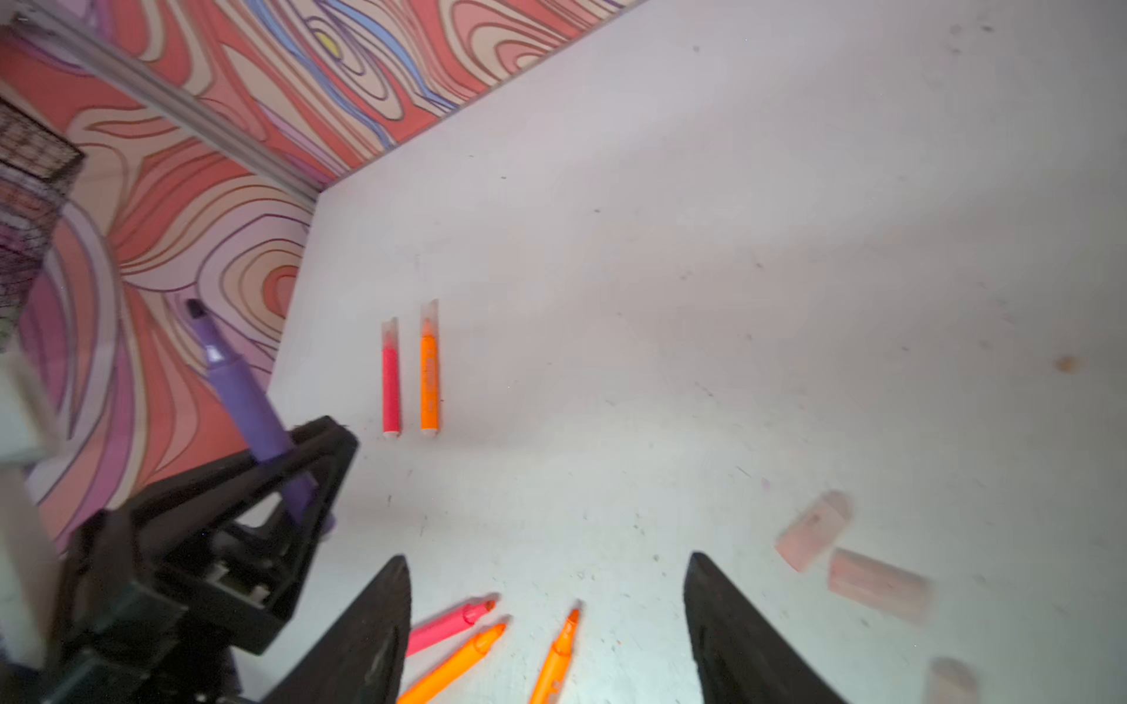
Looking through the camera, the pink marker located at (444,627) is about three hundred eight millimetres away.
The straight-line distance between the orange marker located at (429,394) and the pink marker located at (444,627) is one hundred eighty-six millimetres.
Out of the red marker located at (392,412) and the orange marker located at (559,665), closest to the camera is the orange marker.
